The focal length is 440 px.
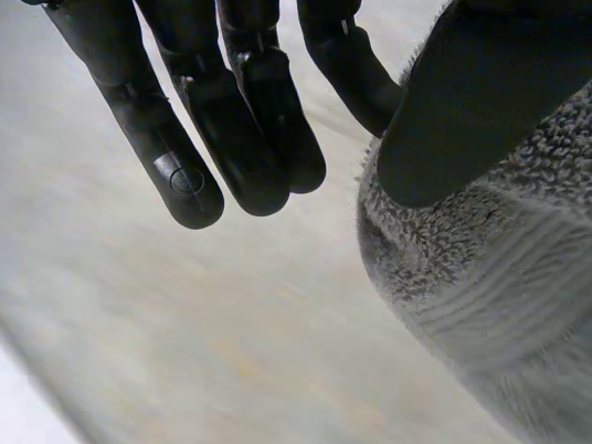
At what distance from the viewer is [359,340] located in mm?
519

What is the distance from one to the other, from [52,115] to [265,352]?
2.025ft

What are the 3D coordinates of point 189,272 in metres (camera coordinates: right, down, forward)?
(-0.151, 0.071, 0.621)

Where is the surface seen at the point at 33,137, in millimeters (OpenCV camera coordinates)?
(-489, -158, 820)

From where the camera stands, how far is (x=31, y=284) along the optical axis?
0.71 metres

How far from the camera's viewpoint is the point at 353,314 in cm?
53.0

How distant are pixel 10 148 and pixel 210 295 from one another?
539 millimetres

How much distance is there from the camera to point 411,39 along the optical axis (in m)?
0.61

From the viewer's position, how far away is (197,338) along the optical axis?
0.59m

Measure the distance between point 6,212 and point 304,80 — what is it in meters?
0.58

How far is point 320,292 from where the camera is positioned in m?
0.55

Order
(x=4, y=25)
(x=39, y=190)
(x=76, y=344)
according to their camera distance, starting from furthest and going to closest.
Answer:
(x=4, y=25) > (x=39, y=190) > (x=76, y=344)

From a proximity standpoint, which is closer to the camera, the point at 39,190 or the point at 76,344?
the point at 76,344

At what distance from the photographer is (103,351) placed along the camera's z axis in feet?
2.06

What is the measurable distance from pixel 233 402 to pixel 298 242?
0.717 feet

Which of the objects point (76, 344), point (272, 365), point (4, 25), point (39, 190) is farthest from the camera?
point (4, 25)

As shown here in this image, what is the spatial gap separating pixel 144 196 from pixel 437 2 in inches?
20.80

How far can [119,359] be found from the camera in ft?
2.02

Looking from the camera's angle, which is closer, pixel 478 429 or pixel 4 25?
pixel 478 429

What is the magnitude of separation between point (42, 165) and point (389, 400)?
70.7 cm

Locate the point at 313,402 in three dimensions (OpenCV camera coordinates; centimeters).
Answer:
(2.1, 21.5, 51.6)

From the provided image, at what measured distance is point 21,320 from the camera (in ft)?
2.27

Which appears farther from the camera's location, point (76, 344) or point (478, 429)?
point (76, 344)
